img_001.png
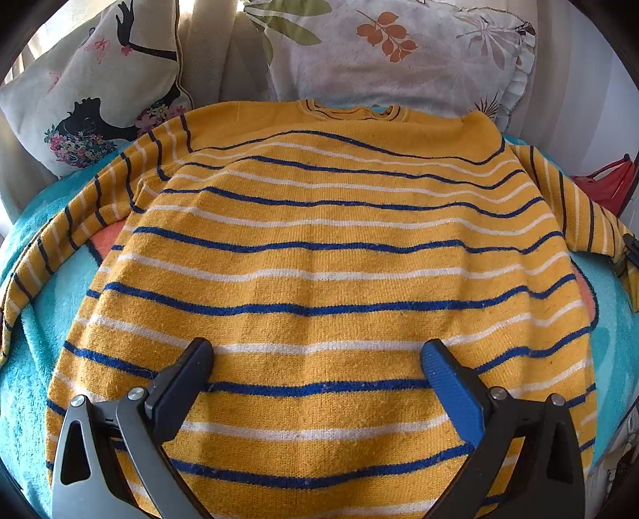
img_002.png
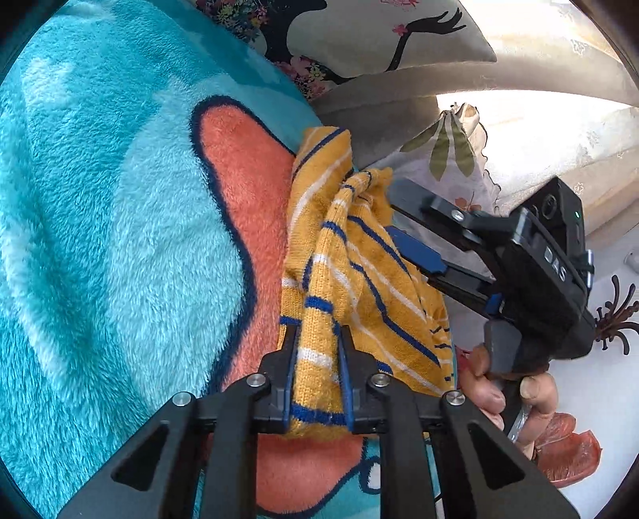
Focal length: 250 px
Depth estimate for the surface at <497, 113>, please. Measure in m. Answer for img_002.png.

0.260

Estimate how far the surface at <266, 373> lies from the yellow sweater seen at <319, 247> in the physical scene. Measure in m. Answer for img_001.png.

0.076

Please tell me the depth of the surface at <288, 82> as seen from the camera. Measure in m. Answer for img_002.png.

0.242

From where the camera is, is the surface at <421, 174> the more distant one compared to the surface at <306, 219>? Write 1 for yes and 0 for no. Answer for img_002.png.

1

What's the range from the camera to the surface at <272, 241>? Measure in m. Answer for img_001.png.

0.145

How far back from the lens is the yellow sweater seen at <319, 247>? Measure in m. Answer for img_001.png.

0.143

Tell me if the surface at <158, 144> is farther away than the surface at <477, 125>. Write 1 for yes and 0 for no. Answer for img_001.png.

0

